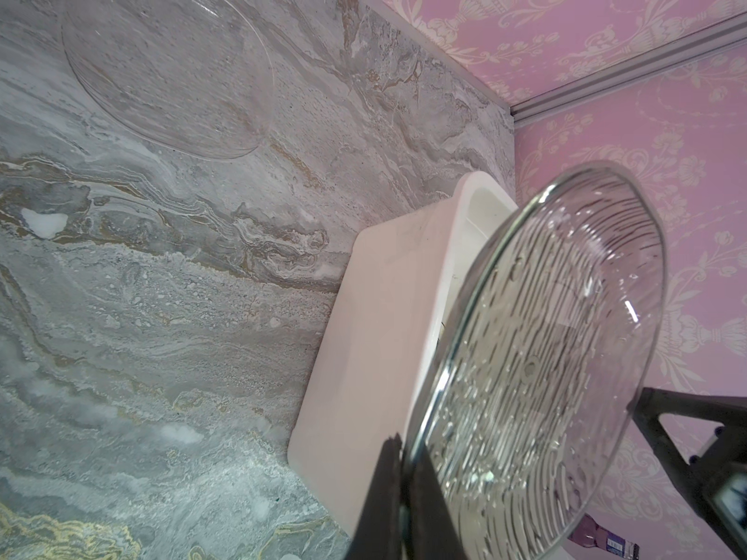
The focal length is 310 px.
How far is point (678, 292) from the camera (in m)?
0.586
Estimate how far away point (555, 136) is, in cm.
73.7
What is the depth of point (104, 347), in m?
0.236
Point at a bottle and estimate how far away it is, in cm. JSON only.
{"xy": [588, 535], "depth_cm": 59.7}
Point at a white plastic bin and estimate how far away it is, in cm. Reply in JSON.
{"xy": [414, 253], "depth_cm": 29.2}
